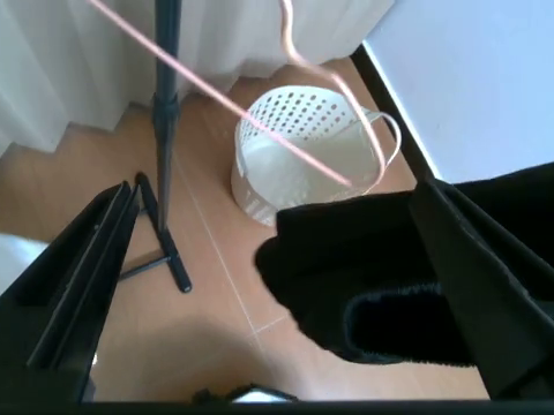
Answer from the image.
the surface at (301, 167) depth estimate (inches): 54
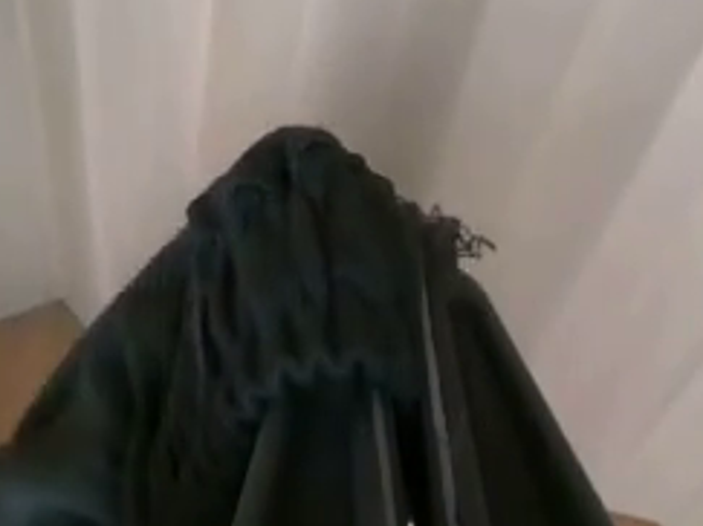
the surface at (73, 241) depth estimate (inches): 51
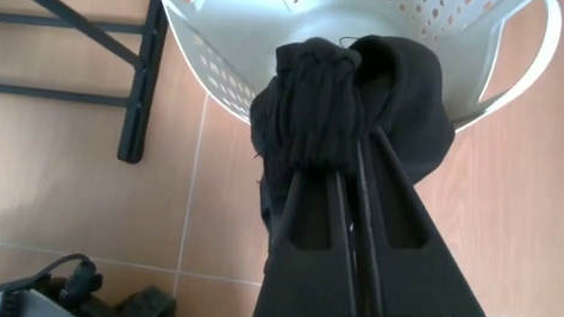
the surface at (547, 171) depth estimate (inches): 27
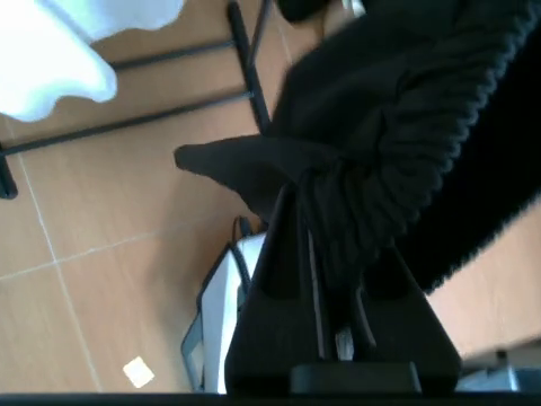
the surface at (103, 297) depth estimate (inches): 43
